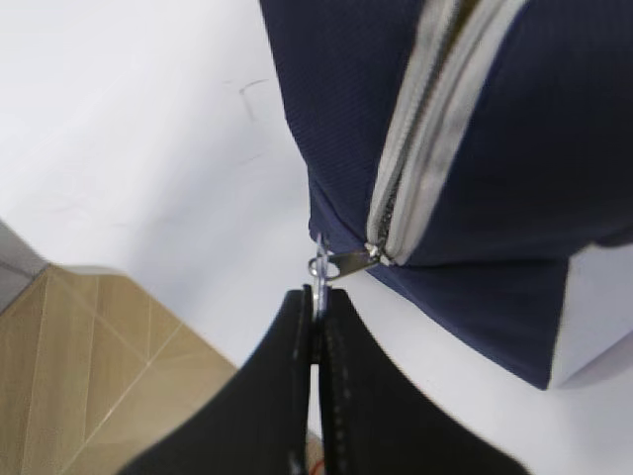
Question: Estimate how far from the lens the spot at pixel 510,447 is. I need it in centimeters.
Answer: 22 centimeters

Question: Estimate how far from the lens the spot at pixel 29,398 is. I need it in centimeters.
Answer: 126 centimeters

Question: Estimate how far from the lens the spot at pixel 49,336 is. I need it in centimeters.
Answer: 131 centimeters

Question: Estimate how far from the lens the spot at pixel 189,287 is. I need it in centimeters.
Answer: 30 centimeters

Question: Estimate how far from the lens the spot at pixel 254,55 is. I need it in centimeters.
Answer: 36 centimeters

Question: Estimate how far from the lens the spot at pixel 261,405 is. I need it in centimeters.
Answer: 7 centimeters

